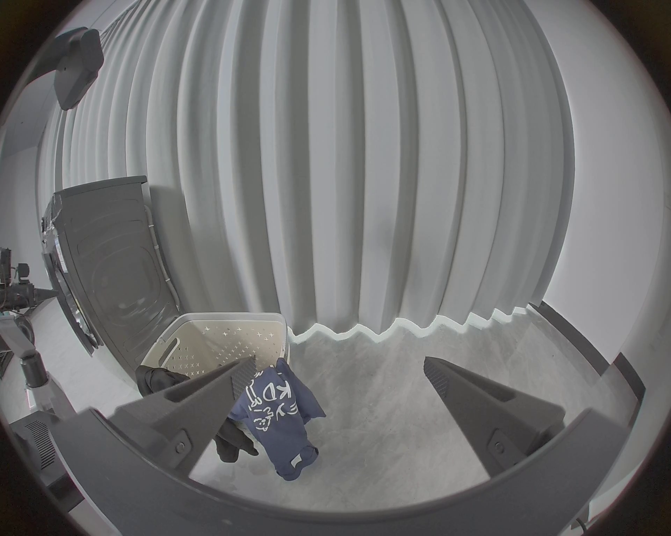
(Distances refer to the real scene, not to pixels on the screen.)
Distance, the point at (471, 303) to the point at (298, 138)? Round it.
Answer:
105 centimetres
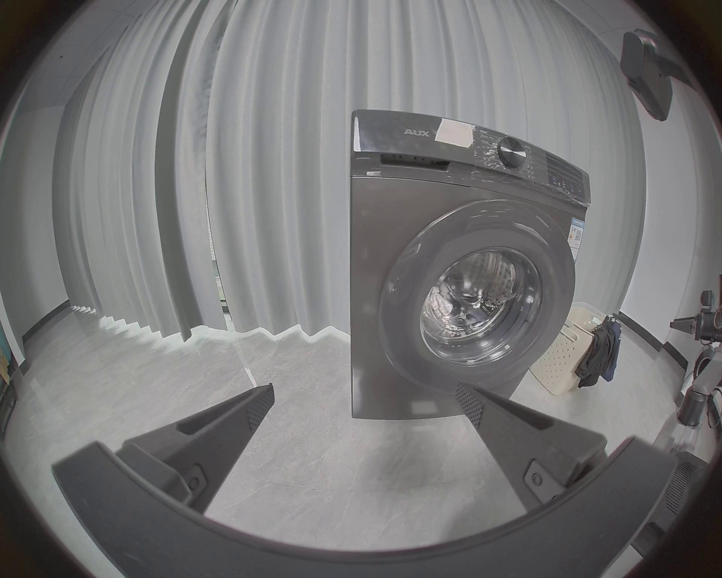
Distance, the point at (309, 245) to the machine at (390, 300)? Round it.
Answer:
58 centimetres
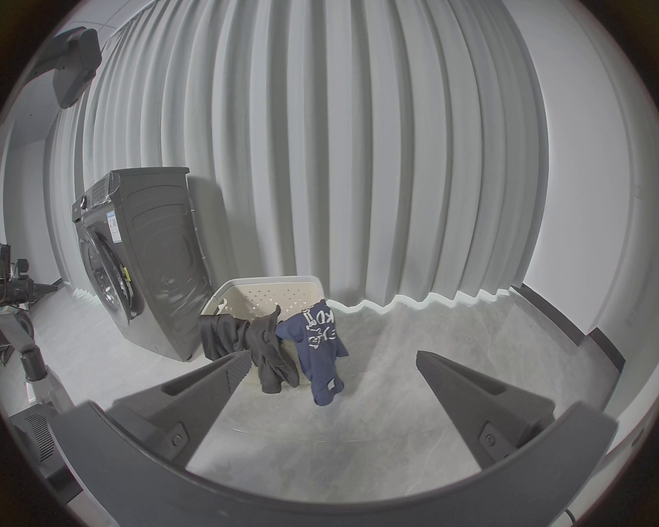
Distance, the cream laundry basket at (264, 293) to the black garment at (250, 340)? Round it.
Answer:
27 centimetres
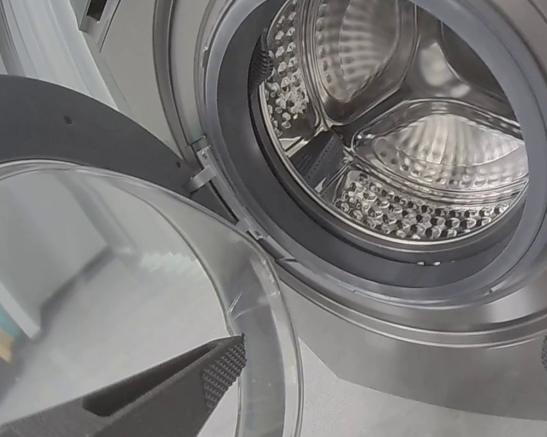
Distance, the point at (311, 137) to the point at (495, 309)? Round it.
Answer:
43 centimetres
